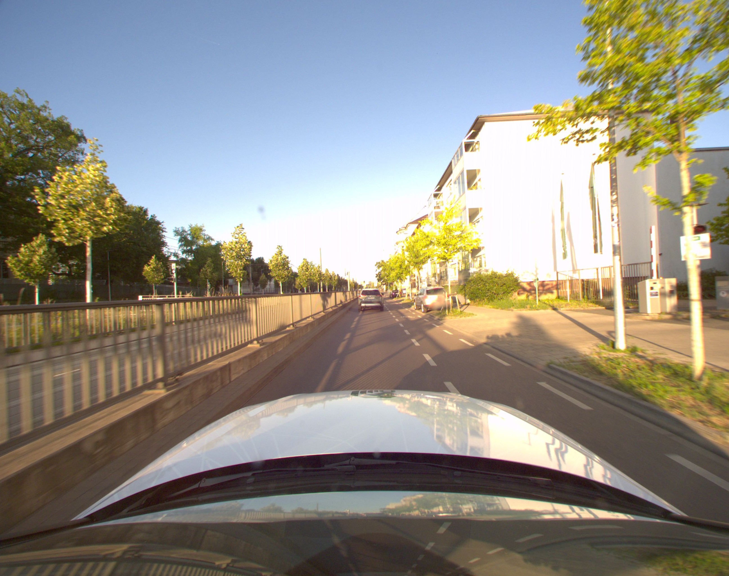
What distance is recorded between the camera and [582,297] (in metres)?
17.7

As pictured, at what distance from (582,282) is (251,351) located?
76.8 ft

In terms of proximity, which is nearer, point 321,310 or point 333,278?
point 321,310

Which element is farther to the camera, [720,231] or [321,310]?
[720,231]

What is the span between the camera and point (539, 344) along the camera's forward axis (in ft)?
22.2

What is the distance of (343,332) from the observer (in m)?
9.93

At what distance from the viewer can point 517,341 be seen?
23.9 ft

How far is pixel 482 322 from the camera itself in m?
11.1

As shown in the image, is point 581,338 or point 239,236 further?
point 239,236

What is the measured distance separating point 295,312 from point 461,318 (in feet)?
26.4

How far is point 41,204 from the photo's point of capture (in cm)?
862

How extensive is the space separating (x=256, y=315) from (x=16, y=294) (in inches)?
1724

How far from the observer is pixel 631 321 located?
8813mm

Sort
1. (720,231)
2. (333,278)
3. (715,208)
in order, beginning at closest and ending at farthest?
1. (720,231)
2. (715,208)
3. (333,278)

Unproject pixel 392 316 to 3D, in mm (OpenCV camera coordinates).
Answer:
(1307, 1720, 15764)

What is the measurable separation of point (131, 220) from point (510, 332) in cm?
1326

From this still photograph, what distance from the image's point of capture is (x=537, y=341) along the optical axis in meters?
7.08

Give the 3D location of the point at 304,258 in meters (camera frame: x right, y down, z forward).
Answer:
(-9.40, -3.94, 39.54)

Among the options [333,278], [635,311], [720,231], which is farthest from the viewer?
[333,278]

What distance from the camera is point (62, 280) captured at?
41.4 metres

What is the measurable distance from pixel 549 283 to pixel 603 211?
648cm

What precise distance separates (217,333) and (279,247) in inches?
1024

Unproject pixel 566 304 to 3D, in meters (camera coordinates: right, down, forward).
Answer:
(10.65, 0.97, 14.80)
